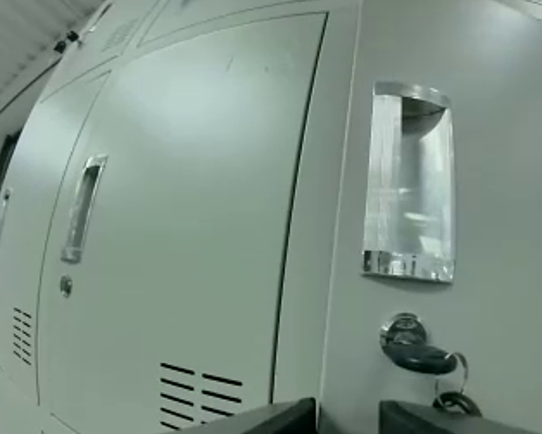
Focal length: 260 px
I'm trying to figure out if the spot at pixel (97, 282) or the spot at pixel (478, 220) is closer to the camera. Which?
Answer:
The spot at pixel (478, 220).
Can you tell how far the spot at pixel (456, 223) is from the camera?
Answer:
Approximately 12.1 cm.
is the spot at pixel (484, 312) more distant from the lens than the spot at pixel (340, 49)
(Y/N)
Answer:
N.
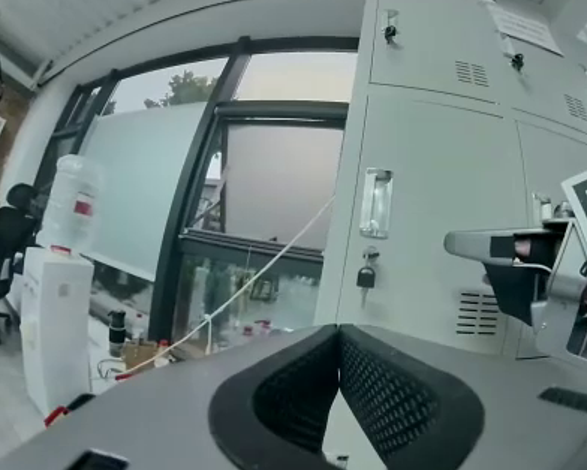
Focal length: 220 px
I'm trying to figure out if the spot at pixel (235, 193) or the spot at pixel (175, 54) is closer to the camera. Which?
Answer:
The spot at pixel (235, 193).
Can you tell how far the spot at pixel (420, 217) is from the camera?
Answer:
Approximately 30.0 cm.
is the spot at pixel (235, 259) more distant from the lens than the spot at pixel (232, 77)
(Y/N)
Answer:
N.
